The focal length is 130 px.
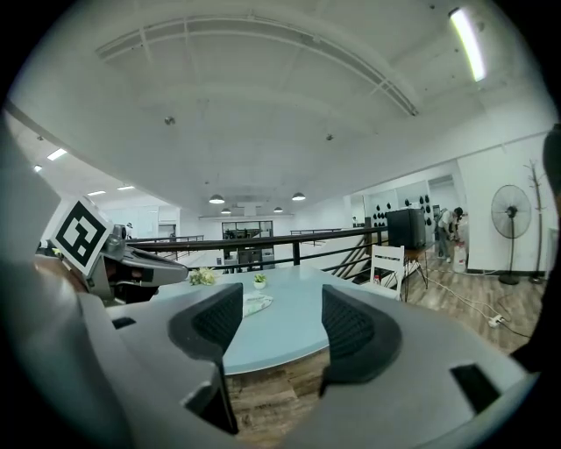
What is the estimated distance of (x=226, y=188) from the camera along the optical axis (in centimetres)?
574.0

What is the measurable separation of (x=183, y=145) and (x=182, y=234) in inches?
148.20

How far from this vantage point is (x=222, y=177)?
4.790m

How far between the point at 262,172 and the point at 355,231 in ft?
13.790

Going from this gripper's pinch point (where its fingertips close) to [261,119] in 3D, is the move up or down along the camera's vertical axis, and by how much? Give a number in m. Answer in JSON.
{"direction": "up", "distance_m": 2.317}

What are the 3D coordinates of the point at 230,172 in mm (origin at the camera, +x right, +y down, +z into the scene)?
(-1876, -1821, 4530)

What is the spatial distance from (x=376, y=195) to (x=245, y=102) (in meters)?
5.377

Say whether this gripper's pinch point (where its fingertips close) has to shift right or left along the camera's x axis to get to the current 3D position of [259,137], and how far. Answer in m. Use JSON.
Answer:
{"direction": "left", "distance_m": 0.560}

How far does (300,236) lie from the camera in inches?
50.23

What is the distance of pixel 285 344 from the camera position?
288 millimetres

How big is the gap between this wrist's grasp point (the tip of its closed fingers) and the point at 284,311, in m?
0.461

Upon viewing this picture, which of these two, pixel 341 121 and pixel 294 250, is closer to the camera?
pixel 294 250

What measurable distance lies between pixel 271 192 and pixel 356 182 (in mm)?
4195

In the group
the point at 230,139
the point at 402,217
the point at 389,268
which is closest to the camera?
the point at 389,268

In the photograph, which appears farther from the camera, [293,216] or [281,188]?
[293,216]

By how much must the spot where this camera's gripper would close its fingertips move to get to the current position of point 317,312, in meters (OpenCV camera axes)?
(0.143, 0.292, 0.329)

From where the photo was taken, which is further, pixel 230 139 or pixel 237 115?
pixel 230 139

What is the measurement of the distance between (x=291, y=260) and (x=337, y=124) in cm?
332.0

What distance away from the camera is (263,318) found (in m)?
0.414

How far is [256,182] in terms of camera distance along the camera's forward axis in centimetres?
558.5

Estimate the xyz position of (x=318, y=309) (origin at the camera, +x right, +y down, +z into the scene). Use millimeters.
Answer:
(145, 347, 459)

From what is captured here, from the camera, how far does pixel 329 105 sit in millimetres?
2119

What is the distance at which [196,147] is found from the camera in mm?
2982

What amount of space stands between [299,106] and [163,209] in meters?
6.213

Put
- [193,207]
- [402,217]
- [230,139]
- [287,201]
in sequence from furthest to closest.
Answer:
[287,201], [193,207], [230,139], [402,217]

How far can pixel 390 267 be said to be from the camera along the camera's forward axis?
1037 millimetres

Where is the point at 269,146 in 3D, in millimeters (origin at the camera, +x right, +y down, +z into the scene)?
(-352, -2126, 3457)
